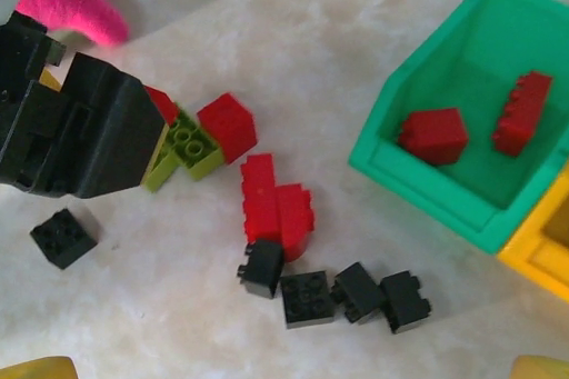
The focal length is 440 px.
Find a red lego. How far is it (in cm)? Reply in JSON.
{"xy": [517, 126], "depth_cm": 32.6}
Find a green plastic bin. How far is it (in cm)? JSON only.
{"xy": [507, 31], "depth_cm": 34.9}
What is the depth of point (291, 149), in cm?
36.3
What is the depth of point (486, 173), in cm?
34.4
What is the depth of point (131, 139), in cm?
20.5
